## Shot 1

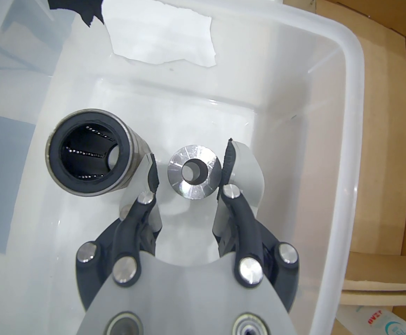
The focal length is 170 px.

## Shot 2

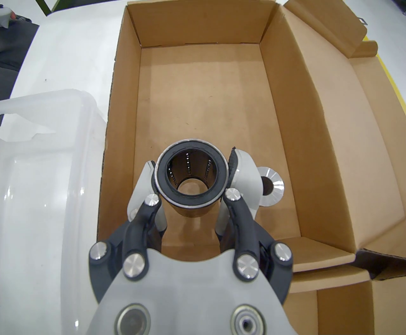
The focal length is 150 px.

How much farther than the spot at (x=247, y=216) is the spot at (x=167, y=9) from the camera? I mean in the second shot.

0.122 metres

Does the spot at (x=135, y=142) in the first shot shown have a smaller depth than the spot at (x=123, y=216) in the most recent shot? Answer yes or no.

Yes

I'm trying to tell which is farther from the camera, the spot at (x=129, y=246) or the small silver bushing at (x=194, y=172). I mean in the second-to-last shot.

The small silver bushing at (x=194, y=172)

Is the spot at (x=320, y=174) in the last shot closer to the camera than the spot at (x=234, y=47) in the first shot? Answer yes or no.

No

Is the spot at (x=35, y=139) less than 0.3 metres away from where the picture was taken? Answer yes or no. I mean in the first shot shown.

Yes

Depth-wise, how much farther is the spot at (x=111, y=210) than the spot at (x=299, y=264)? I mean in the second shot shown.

0.022 metres

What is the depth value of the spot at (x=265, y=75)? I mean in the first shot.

0.126 metres

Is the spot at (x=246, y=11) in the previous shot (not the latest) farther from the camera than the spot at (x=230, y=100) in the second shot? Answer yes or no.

No

